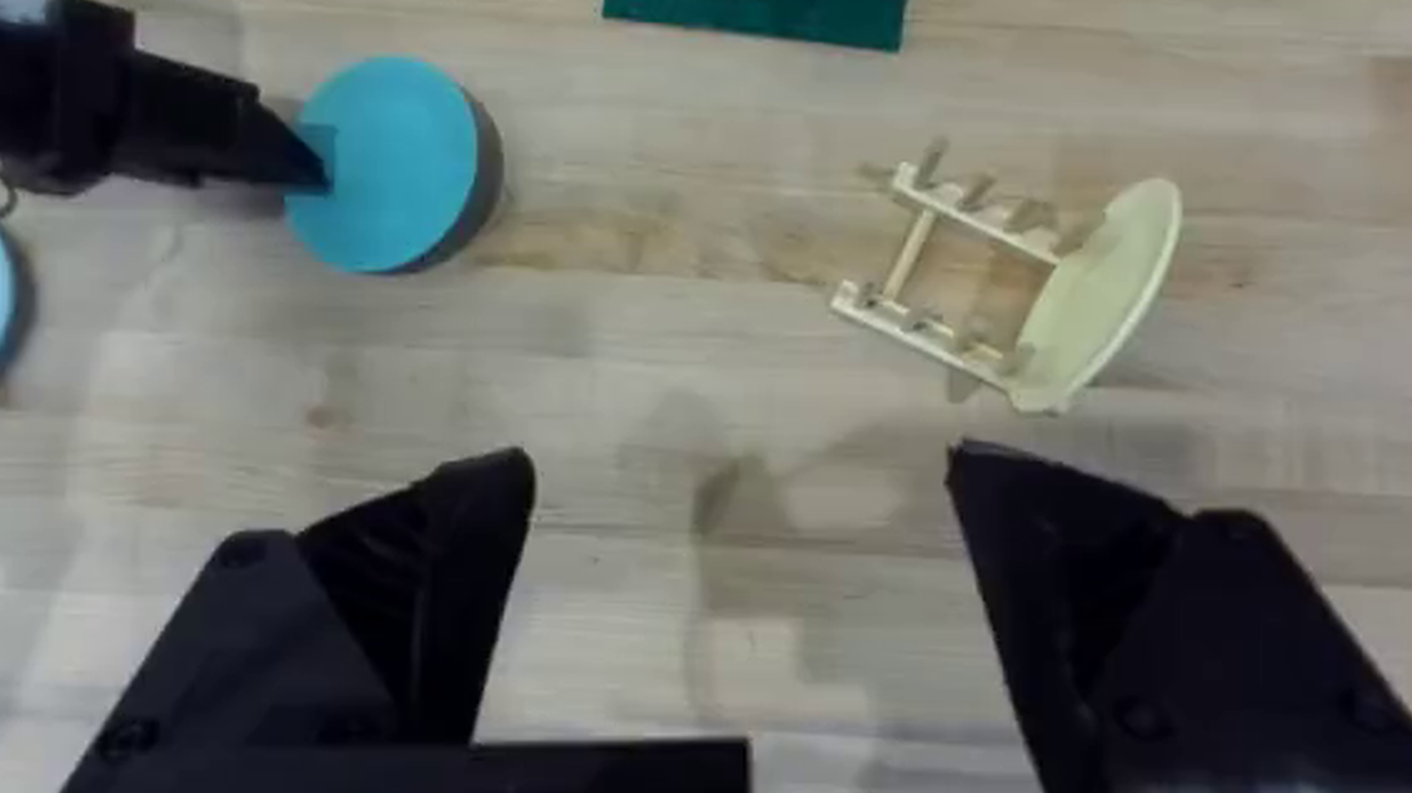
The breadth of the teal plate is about 8.4 cm.
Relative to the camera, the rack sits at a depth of 46.8 cm.
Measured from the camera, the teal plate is 46.7 cm away.
